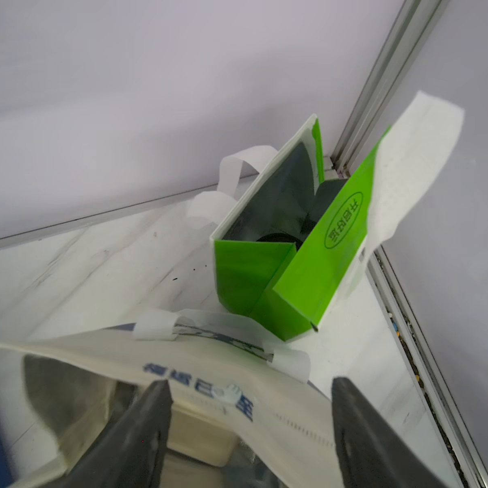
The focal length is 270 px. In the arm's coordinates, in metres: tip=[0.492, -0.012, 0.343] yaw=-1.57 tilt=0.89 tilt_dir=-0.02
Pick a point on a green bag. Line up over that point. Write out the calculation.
Green bag: pixel (284, 274)
Going straight down, the gripper lands at: (243, 376)
Offset right in the picture ~ 0.019 m
Offset up in the picture ~ 0.052 m
Picture right, in the arm's axes = (cos(yaw), sin(yaw)) = (cos(-1.57), sin(-1.57)) = (0.001, -1.000)
Picture up, in the arm's axes = (-sin(yaw), cos(yaw)) = (1.000, 0.001)
Move = offset right * picture right + offset up * picture up = 0.019 * (0.001, -1.000) + 0.052 * (1.000, 0.001) = (0.052, -0.019) m
New position = tip + move = (0.492, -0.012) + (0.052, -0.019) = (0.544, -0.031) m
Distance to move = sqrt(0.052**2 + (-0.019)**2) = 0.055 m
Lined up before moving (within 0.02 m)? 0.055 >= 0.02, so no
